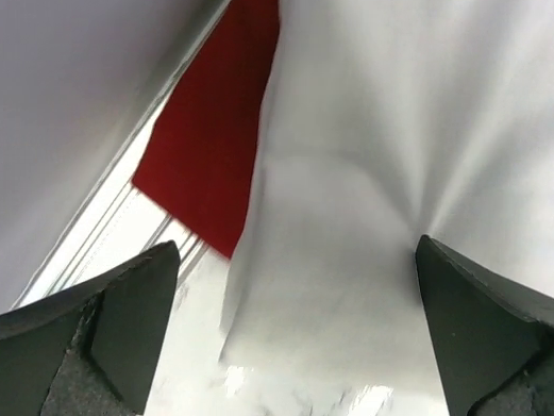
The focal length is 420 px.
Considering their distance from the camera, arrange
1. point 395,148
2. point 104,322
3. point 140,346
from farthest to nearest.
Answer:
1. point 395,148
2. point 140,346
3. point 104,322

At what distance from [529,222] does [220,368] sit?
164mm

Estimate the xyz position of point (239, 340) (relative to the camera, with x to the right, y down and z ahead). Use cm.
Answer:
(-1.3, 4.8, 15.3)

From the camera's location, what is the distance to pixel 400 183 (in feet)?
0.47

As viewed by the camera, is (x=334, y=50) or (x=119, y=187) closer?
(x=334, y=50)

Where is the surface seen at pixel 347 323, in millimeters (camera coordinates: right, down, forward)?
(25, 41, 149)

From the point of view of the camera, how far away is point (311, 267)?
5.77 inches

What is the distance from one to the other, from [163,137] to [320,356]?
10.9 cm

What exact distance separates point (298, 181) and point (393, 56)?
2.07 inches

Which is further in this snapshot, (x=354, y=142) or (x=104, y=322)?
(x=354, y=142)

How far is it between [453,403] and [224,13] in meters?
0.16

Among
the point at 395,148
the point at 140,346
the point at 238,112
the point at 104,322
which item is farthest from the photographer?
the point at 238,112

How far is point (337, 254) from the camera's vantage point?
0.479ft

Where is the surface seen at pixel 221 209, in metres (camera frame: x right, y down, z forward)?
(-0.025, 0.000, 0.189)

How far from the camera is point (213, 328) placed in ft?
0.71

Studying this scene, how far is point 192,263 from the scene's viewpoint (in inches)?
8.05

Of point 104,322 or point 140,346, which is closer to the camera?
point 104,322

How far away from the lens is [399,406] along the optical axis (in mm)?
244

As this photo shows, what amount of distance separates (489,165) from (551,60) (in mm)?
42

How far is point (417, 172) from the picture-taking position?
0.465 feet

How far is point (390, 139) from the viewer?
0.14 meters

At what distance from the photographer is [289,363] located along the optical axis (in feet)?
0.50

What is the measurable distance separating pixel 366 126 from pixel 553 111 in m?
0.07
